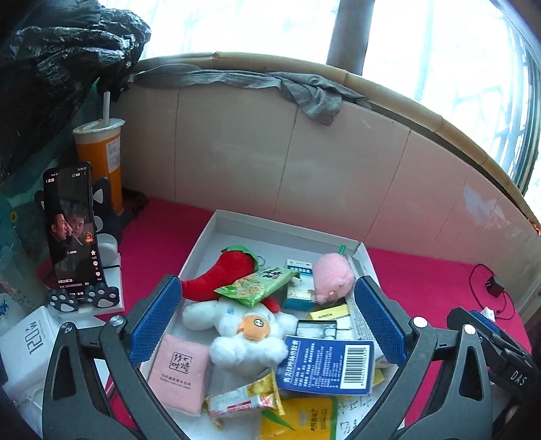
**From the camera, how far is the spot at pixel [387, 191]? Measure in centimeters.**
Looks like 33.7 centimeters.

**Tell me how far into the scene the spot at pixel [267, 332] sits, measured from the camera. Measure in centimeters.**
About 15.9 centimeters from the camera.

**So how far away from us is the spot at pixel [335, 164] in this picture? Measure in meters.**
The spot at pixel [335, 164] sits about 0.323 meters away.

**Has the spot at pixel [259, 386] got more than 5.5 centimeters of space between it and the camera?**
yes

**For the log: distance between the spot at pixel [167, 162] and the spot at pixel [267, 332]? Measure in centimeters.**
Roughly 33.2 centimeters in a straight line.

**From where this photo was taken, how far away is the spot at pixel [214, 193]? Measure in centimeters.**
Its depth is about 37.1 centimeters.

